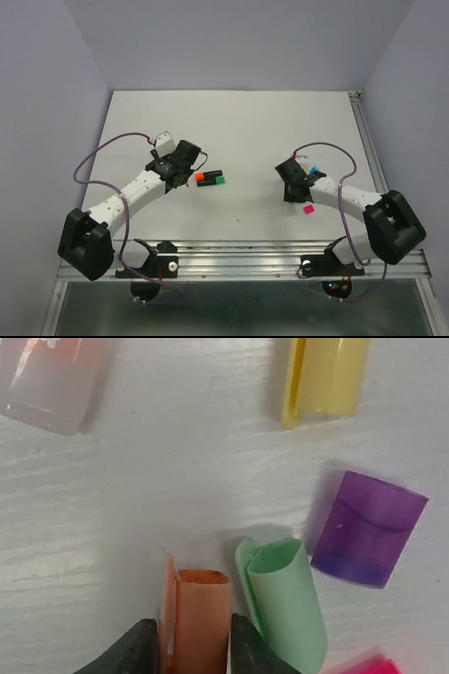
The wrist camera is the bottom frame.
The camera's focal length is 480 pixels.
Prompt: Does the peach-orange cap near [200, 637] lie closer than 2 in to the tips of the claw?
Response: Yes.

